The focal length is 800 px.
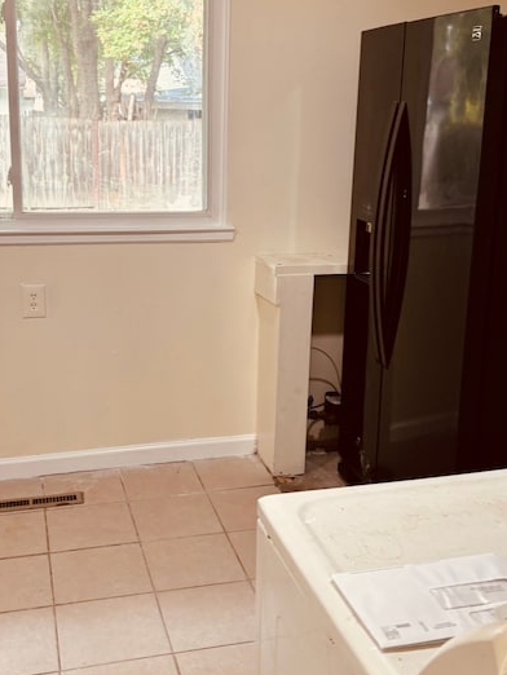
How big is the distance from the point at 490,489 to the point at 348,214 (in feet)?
7.23

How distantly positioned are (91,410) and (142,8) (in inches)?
64.7

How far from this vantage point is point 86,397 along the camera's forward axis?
334cm

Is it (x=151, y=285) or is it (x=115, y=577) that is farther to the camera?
(x=151, y=285)

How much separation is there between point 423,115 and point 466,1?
1091 millimetres

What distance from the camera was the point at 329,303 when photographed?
3.53m

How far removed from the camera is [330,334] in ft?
11.7

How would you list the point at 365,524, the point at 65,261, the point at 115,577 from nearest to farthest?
the point at 365,524
the point at 115,577
the point at 65,261

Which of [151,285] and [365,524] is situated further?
[151,285]

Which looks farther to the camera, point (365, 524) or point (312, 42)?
point (312, 42)

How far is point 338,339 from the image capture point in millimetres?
3598

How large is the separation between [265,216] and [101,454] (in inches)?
48.1

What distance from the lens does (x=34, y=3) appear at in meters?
2.94

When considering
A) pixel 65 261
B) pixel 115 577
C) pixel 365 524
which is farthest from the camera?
pixel 65 261

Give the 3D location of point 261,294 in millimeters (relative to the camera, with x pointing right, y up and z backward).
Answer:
(35, 183, -3334)

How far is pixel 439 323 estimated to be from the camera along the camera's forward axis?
2.54 metres

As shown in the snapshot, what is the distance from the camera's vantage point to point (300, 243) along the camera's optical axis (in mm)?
3426

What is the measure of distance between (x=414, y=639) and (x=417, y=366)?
177 centimetres

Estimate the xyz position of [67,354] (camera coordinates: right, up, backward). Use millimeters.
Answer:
(-760, -70, -3272)

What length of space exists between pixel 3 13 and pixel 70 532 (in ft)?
6.36

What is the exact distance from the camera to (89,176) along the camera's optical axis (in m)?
3.17

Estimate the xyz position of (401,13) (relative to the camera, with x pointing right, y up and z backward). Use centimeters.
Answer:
(62, 135, -327)

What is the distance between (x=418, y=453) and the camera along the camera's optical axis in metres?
2.73
